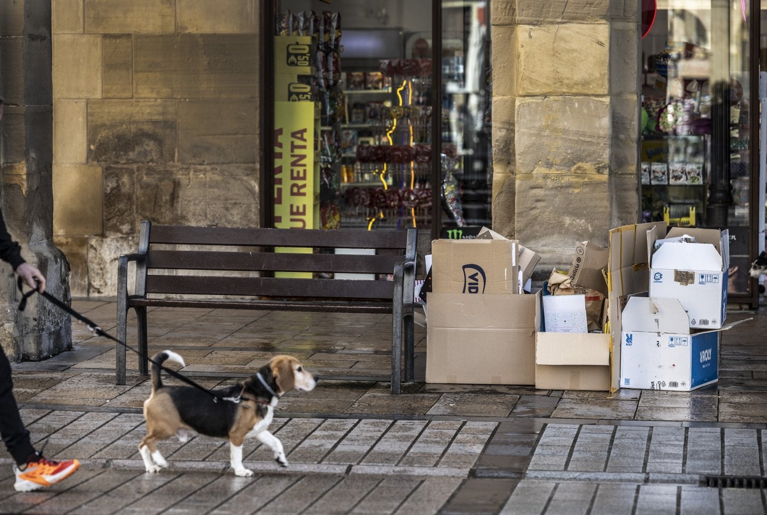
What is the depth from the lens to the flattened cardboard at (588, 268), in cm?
1441.4
